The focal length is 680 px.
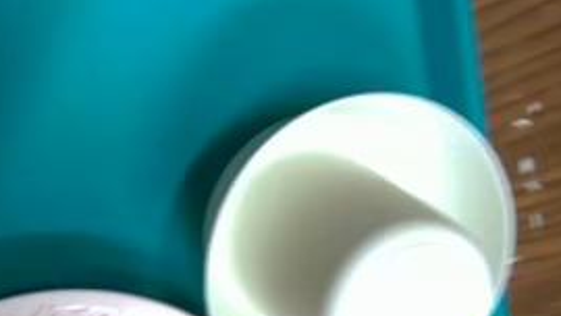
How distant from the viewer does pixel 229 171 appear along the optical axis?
247 mm

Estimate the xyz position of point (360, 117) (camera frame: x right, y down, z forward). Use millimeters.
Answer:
(25, -13, 232)

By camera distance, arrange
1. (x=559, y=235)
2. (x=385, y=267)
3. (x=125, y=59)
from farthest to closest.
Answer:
1. (x=559, y=235)
2. (x=125, y=59)
3. (x=385, y=267)

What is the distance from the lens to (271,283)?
0.224 meters

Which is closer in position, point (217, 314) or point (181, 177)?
point (217, 314)

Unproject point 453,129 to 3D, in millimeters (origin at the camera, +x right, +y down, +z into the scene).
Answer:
(59, -9, 245)

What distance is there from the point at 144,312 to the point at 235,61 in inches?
4.07

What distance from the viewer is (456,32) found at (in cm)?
28.2

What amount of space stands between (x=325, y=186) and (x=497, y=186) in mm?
71

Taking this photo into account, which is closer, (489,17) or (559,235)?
(489,17)

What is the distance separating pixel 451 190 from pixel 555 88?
10.2 centimetres

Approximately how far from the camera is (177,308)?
0.273m

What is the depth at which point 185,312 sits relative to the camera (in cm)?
25.2

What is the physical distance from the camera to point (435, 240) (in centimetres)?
20.4

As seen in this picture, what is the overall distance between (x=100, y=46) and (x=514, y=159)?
190mm

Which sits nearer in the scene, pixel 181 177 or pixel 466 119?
pixel 181 177

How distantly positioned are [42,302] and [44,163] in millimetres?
52

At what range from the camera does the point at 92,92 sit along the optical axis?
24.8 cm

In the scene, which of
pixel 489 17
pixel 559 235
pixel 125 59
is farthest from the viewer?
pixel 559 235

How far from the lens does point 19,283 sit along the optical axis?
25.0 centimetres

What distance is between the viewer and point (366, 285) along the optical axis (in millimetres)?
199

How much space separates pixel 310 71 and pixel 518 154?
4.29 inches

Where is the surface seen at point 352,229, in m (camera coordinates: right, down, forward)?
(0.021, 0.022, 0.204)
